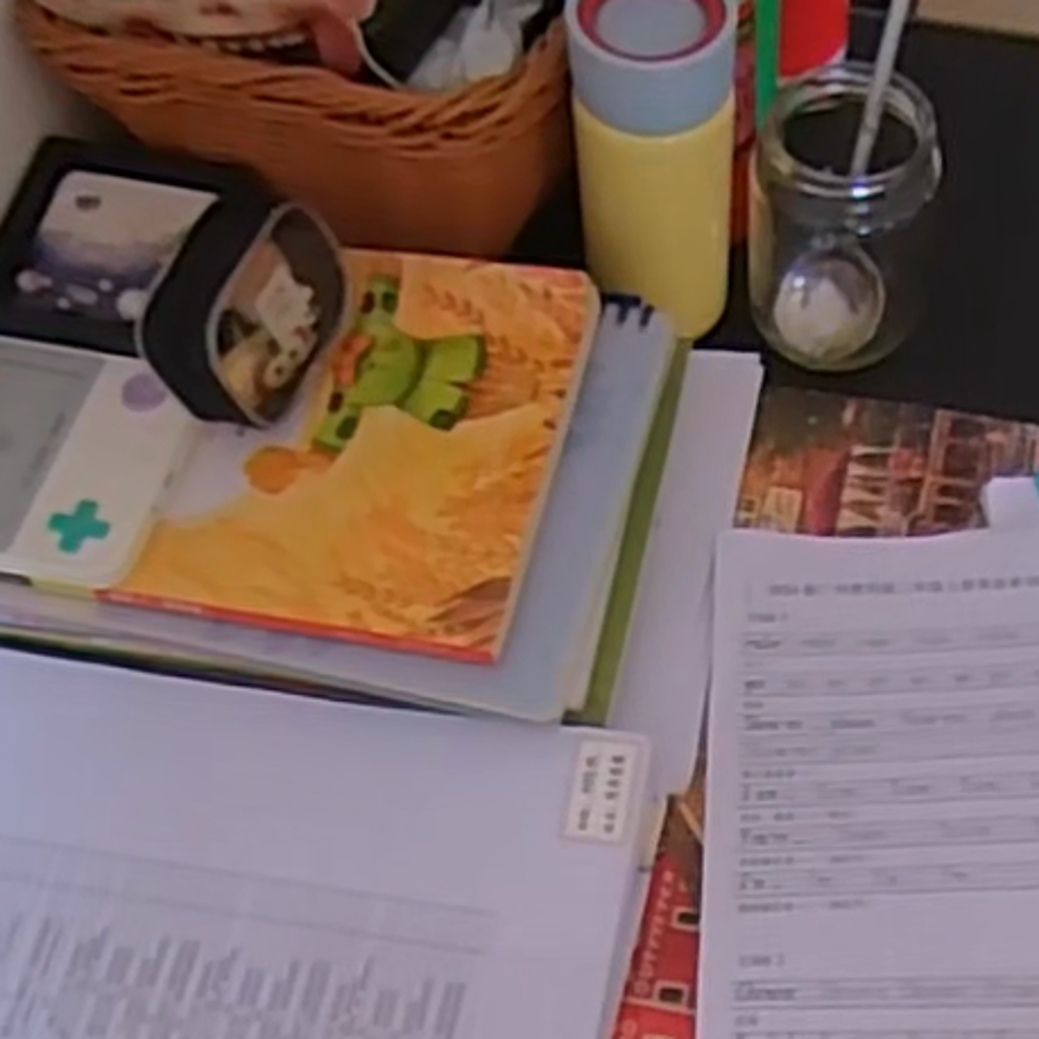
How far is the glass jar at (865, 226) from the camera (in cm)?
61.3
